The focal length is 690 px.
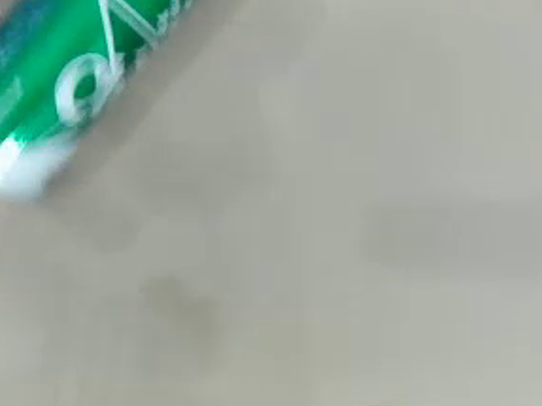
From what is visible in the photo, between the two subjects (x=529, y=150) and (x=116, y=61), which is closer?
(x=116, y=61)

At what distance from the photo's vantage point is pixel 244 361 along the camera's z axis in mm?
282

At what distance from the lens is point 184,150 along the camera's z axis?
0.279 metres

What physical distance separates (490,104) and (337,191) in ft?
0.249

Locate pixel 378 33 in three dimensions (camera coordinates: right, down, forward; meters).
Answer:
(0.046, -0.070, 0.278)

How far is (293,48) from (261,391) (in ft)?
0.472

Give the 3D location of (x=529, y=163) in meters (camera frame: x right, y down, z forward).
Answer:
(0.111, -0.018, 0.280)

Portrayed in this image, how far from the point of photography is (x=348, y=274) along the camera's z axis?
0.281 meters

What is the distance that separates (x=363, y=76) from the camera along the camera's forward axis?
0.914ft

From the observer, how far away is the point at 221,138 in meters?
0.279

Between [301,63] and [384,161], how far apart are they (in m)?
0.052

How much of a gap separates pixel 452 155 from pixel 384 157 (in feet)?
0.096

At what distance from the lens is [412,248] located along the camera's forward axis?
281 millimetres

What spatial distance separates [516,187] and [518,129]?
0.081 ft

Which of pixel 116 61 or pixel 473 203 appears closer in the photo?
pixel 116 61

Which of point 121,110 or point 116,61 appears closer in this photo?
point 116,61

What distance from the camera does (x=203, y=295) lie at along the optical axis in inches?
11.07

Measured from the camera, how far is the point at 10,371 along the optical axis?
0.282 meters

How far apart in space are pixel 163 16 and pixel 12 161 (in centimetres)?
7.7

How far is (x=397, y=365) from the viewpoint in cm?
28.2

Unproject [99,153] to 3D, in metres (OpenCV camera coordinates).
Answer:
(-0.071, -0.021, 0.279)
